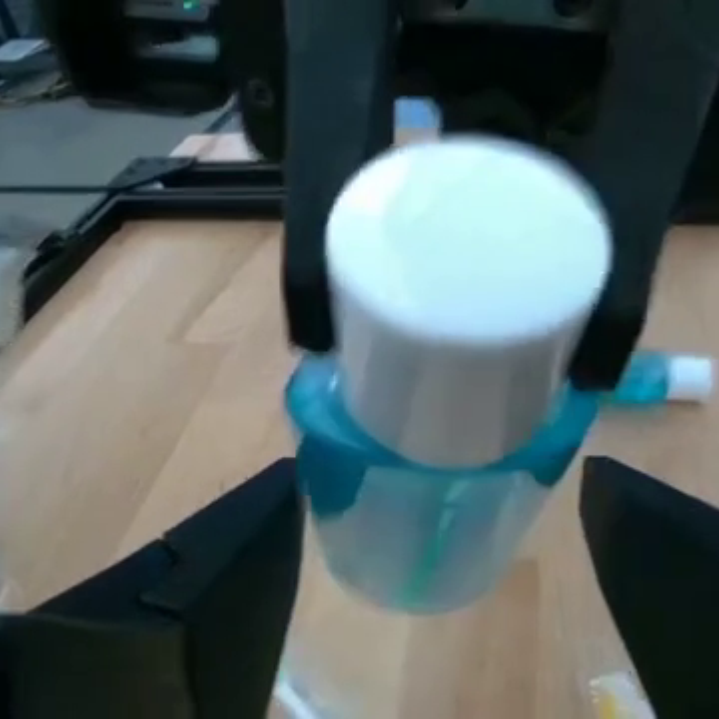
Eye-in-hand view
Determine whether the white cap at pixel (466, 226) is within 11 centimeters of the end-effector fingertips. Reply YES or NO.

YES

